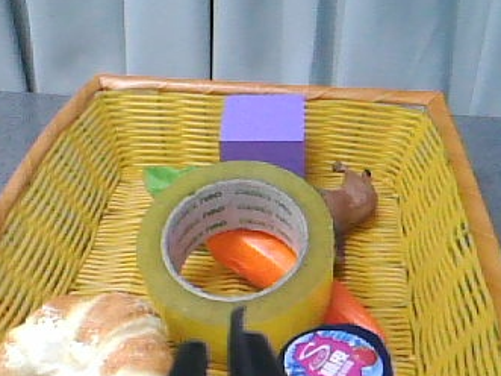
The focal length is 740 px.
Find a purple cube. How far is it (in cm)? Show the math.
Location: (261, 132)
Edge pixels: (220, 135), (304, 135)
Span in pixels = 304 - 220 = 84 px
Actual span ~ 5.9 cm
Distance = focal length * actual span / span in pixels = 740 * 5.9 / 84 = 52.0 cm
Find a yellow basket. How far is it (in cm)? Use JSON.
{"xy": [472, 302], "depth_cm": 39.3}
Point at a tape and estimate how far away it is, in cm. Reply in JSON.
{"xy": [238, 243], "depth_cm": 46.9}
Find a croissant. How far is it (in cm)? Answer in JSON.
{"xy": [87, 363], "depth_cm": 36.5}
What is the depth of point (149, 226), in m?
0.42
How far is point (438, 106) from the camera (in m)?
0.56
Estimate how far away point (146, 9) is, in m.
0.72
